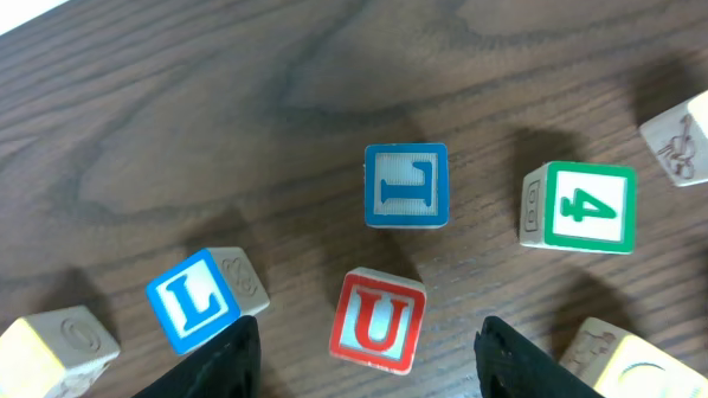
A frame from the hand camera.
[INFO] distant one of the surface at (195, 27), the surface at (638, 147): surface at (195, 27)
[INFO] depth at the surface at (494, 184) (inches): 6.5
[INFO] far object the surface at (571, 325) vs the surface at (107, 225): surface at (107, 225)
